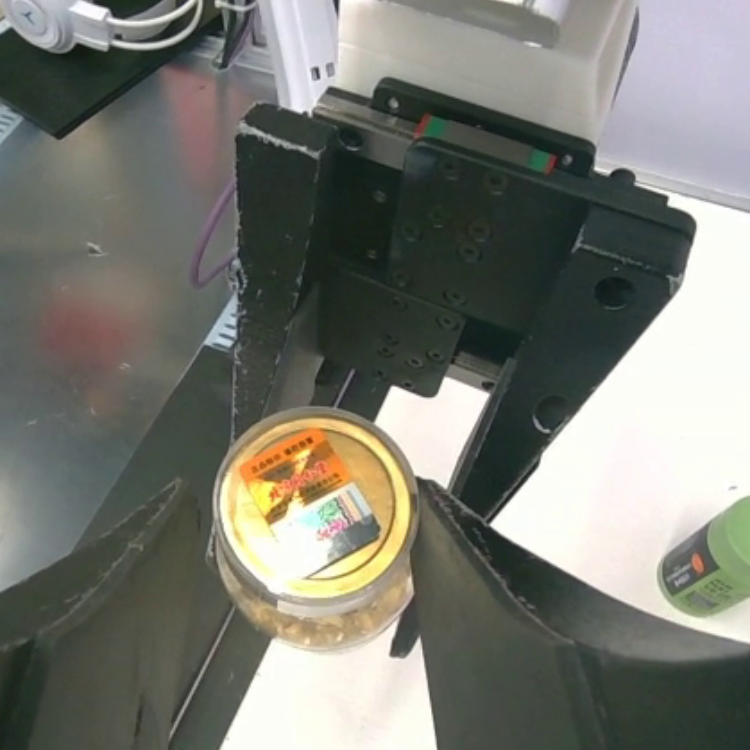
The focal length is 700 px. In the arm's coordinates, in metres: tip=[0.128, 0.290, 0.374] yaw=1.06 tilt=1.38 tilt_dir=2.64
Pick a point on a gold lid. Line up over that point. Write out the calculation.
Gold lid: pixel (315, 493)
Where the gripper would land: (301, 499)
Error right in the image ≈ 0.004 m
Error up in the image ≈ -0.006 m
Image right, in the arm's axes = (cos(yaw), sin(yaw)) = (cos(1.06), sin(1.06)) = (0.489, 0.872)
Image up, in the arm's axes = (-sin(yaw), cos(yaw)) = (-0.872, 0.489)
Move = error right · image right + error up · image up = 0.004 · (0.489, 0.872) + (-0.006) · (-0.872, 0.489) = (0.007, 0.001) m
New position = tip + move = (0.128, 0.290) + (0.007, 0.001) = (0.135, 0.291) m
Distance to move = √(0.007² + 0.001²) = 0.007 m
Lined up before the move (within 0.02 m)? 0.007 < 0.02, so yes
